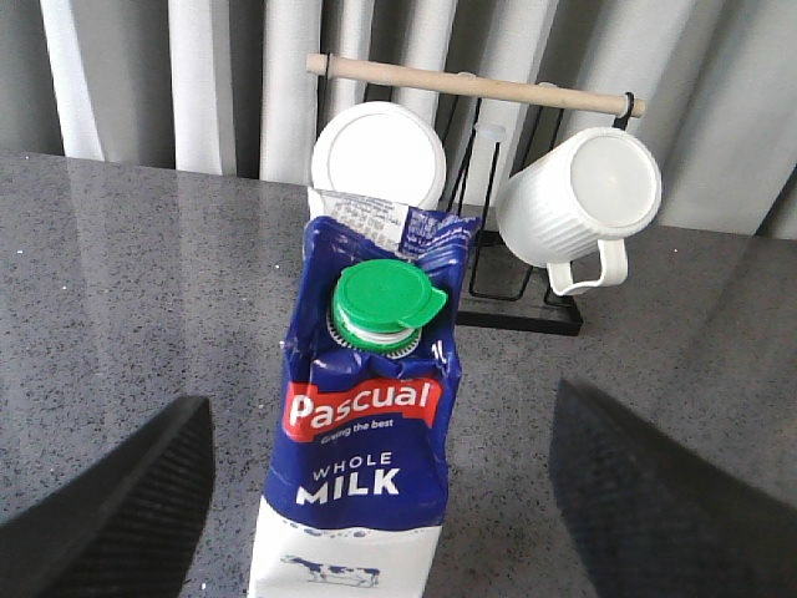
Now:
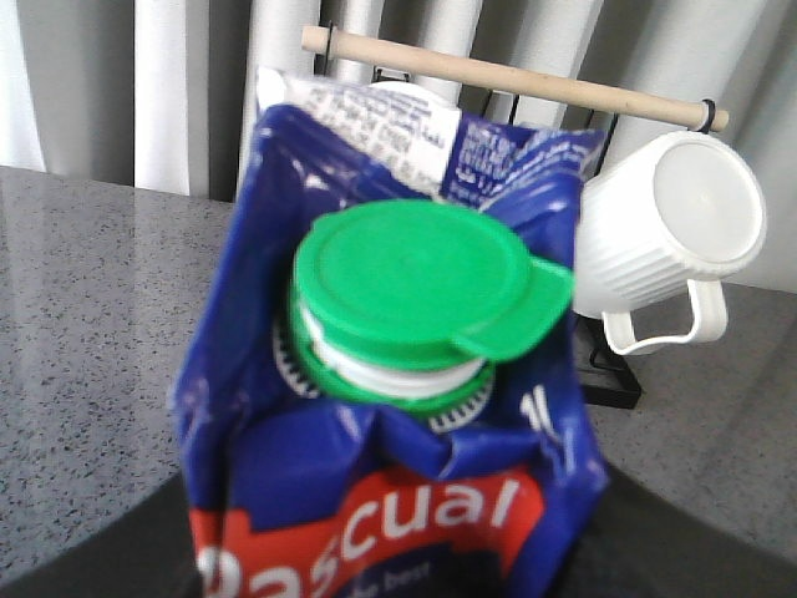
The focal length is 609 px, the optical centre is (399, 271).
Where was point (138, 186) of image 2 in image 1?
[180, 168]
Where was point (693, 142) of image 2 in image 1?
[603, 135]
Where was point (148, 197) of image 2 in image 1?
[189, 178]
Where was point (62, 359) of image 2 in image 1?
[145, 313]
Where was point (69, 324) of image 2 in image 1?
[145, 287]
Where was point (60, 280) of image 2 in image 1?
[132, 253]
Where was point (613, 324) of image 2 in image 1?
[555, 272]
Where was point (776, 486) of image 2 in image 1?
[681, 390]
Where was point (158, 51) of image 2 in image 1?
[190, 60]
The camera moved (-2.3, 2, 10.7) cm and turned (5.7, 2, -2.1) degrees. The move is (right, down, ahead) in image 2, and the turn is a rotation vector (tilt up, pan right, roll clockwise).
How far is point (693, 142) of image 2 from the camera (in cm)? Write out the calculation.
Match in image 1: (603, 135)
Lens distortion: small
Corrected for the turn = (603, 135) rotated by (-5.7, -2, 2.1) degrees = (580, 205)
Parallax in x = 580 - 693 = -113 px
Pixels from centre = 580 - 399 = 181 px
Depth = (focal length * move right - pixels from centre * move ahead) / parallax = (609 * (-2.3) - 181 * 10.7) / (-113) = (-1400.7 - 1936.7) / (-113) = -3337.4 / (-113) = 29.5 cm
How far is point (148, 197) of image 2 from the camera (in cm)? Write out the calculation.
Match in image 1: (189, 178)
Lens distortion: small
Corrected for the turn = (189, 178) rotated by (-5.7, -2, 2.1) degrees = (170, 230)
Parallax in y = 230 - 197 = 33 px
Pixels from centre = 230 - 271 = -41 px
Depth = (focal length * move down - pixels from centre * move ahead) / parallax = (609 * 2 - (-41) * 10.7) / 33 = (1218 - (-438.7)) / 33 = 1656.7 / 33 = 50.2 cm
